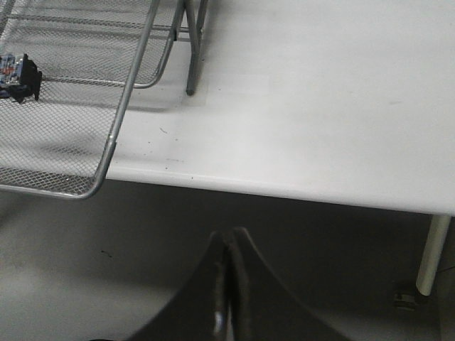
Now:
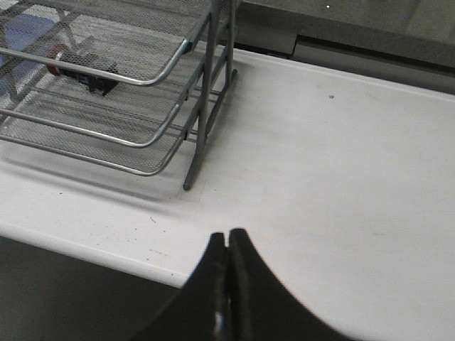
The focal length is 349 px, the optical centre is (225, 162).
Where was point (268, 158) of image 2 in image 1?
[270, 43]
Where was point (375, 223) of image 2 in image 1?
[391, 92]
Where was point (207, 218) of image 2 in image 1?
[217, 119]
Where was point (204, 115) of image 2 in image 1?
[191, 7]
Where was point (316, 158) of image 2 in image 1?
[323, 33]
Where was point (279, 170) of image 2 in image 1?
[284, 55]
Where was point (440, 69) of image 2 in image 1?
out of view
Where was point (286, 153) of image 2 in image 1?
[290, 33]
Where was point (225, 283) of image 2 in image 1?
on the gripper
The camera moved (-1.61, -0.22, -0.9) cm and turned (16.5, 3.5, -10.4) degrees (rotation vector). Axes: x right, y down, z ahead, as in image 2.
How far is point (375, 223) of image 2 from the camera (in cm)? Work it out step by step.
Same point in image 1: (391, 92)
Lens distortion: small
With the camera's turn undone = (391, 92) rotated by (-16.5, -3.5, 10.4) degrees = (366, 222)
Disparity in x = 366 - 375 = -9 px, too small to triangulate
Depth ≈ 44.3 cm
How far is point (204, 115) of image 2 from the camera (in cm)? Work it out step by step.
Same point in image 1: (191, 7)
Lens distortion: small
With the camera's turn undone = (191, 7) rotated by (-16.5, -3.5, 10.4) degrees = (191, 110)
Disparity in x = 191 - 204 = -13 px
Pixels from centre = 191 - 225 = -34 px
Depth = (focal length * move right - pixels from centre * move ahead) / disparity = (349 * (-1.61) - (-34) * (-0.9)) / (-13) = (-561.89 - 30.6) / (-13) = -592.49 / (-13) = 45.6 cm
